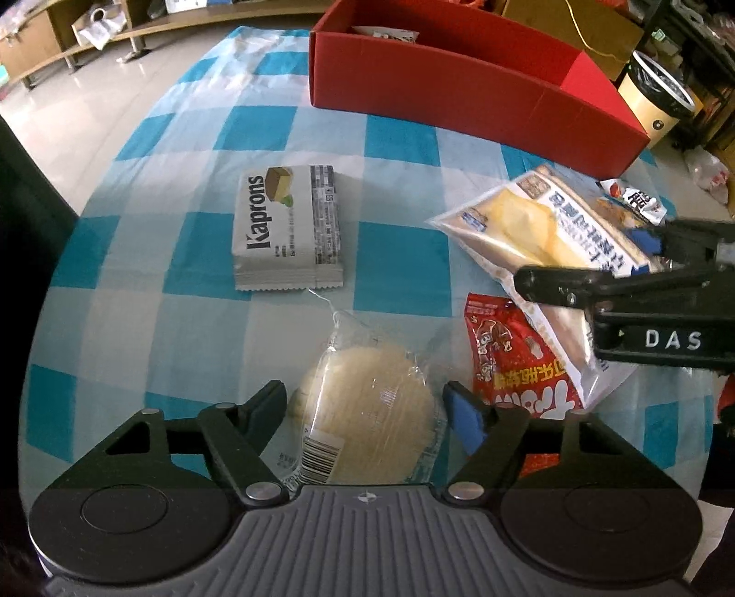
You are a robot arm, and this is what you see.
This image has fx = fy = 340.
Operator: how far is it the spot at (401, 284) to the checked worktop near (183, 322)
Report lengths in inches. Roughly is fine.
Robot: 5 inches
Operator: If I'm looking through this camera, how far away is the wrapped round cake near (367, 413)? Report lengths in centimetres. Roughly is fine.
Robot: 13 centimetres
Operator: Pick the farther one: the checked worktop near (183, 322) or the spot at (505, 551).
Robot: the checked worktop near (183, 322)
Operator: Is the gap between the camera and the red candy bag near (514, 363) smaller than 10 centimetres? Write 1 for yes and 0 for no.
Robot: 0
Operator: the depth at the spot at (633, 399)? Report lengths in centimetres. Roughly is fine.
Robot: 19 centimetres
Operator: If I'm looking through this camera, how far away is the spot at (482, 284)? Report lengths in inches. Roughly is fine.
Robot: 8 inches
